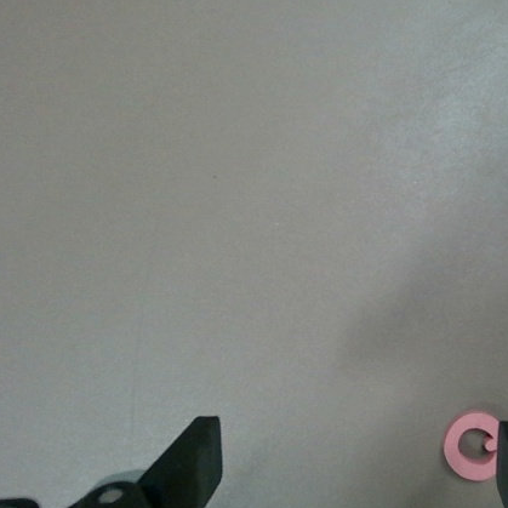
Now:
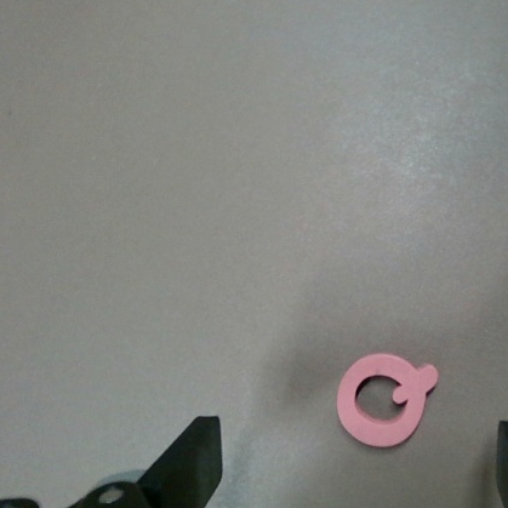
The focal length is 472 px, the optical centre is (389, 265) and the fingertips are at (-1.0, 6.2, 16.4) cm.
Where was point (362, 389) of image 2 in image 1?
[462, 437]
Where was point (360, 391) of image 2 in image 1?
[461, 438]
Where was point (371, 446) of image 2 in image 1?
[461, 477]
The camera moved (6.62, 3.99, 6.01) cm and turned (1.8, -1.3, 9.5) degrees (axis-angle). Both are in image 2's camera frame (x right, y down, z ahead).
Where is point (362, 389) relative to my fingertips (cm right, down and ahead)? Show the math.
Same point in image 1: (462, 437)
Lens distortion: small
With the camera's turn undone = (462, 437) rotated by (-1.8, 1.3, -9.5) degrees = (503, 439)
Disparity in x = 503 − 362 = 141 px
Pixels from centre = 503 − 389 = 114 px
Depth = (focal length × move right − pixels from centre × move ahead) / disparity = (472 × 6.62 − 114 × 6.01) / 141 = (3124.64 − 685.14) / 141 = 2439.5 / 141 = 17.3 cm
Right of the camera = (x − centre x) × depth / focal length = (362 − 389) × 17.3 / 472 = -1.0 cm
Down from the camera = (y − centre y) × depth / focal length = (389 − 265) × 17.3 / 472 = 4.5 cm
From the fingertips = (right, down, depth) − fingertips = (-1.0, 4.5, 17.3) − (-1.0, 6.2, 16.4) = (0.0, -1.7, 0.9) cm
Is that point where the fingertips would close? maybe
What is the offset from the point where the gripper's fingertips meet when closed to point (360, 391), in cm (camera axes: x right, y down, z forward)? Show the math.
Same point in image 1: (461, 438)
Lens distortion: small
With the camera's turn undone = (461, 438) rotated by (-1.8, 1.3, -9.5) degrees = (502, 440)
Disparity in x = 502 − 360 = 142 px
Pixels from centre = 502 − 389 = 113 px
Depth = (focal length × move right − pixels from centre × move ahead) / disparity = (472 × 6.62 − 113 × 6.01) / 142 = (3124.64 − 679.13) / 142 = 2445.51 / 142 = 17.2 cm
Right of the camera = (x − centre x) × depth / focal length = (360 − 389) × 17.2 / 472 = -1.1 cm
Down from the camera = (y − centre y) × depth / focal length = (391 − 265) × 17.2 / 472 = 4.6 cm
From the fingertips = (right, down, depth) − fingertips = (-1.1, 4.6, 17.2) − (-1.0, 6.2, 16.4) = (-0.1, -1.6, 0.8) cm
Is that point where the fingertips would close? maybe
